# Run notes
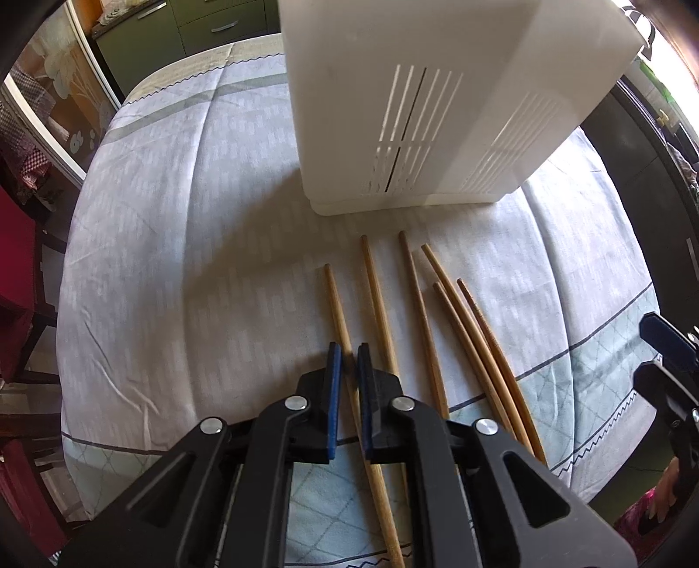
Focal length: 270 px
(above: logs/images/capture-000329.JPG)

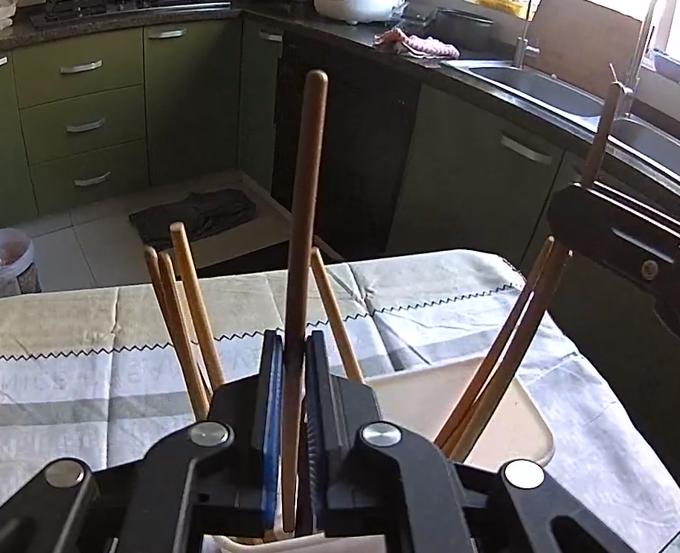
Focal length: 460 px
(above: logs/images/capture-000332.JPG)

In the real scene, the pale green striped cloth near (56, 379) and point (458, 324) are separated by 0.381 m, point to point.
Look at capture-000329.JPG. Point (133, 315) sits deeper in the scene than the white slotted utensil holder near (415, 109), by 0.049 m.
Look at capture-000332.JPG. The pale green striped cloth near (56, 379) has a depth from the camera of 0.327 m.
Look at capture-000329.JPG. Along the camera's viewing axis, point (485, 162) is 0.110 m out.
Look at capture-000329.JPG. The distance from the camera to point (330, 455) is 0.064 m.
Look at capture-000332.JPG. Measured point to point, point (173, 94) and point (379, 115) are 0.834 m apart.
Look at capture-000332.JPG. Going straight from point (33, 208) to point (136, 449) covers 1.530 m.
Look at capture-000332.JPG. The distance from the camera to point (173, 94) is 1.522 m.
